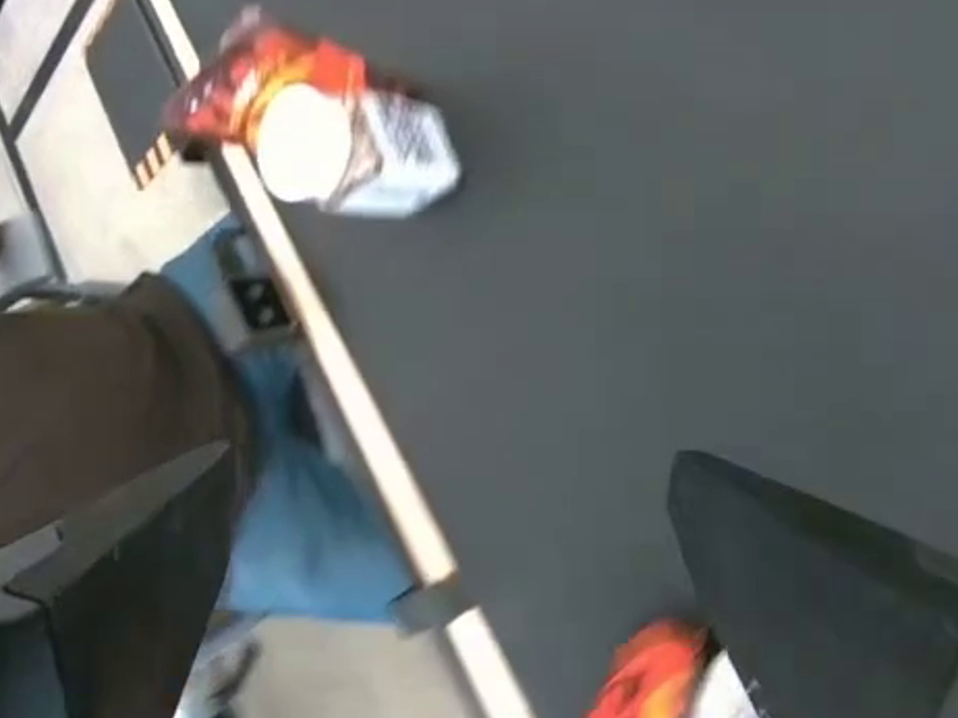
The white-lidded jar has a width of 5.4 cm.
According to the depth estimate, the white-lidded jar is 30.0 cm from the camera.
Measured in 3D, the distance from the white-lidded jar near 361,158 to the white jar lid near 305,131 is 2.7 cm.
